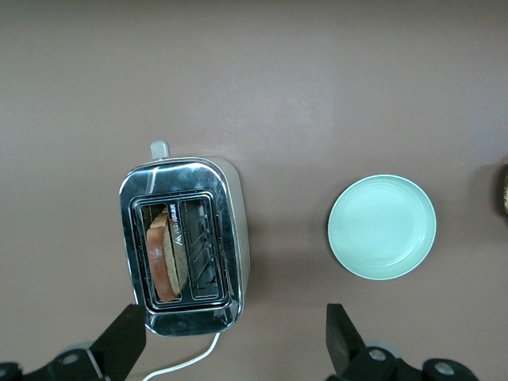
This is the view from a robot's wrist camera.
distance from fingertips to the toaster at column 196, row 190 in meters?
0.258
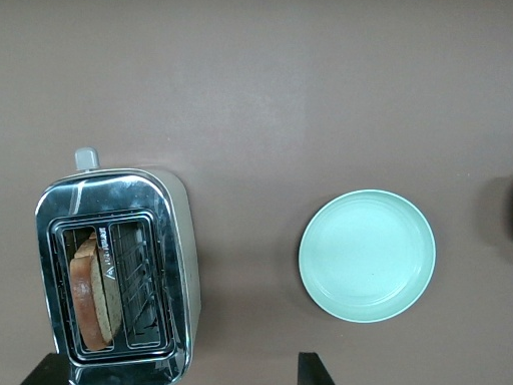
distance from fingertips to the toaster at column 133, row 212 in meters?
0.258
